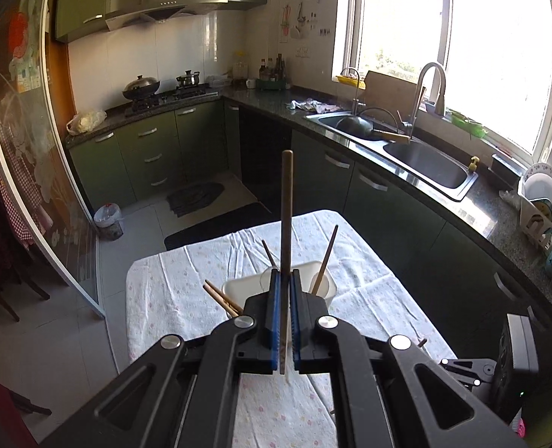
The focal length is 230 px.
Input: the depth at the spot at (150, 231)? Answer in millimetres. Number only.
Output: 1587
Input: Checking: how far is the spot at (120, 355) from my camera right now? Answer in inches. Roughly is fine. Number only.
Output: 35
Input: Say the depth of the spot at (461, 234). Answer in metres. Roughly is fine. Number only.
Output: 0.53
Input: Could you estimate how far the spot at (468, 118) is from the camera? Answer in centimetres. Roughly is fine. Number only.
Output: 76
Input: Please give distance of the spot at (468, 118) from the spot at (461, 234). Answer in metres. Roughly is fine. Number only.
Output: 0.72
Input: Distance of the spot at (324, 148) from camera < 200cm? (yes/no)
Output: yes
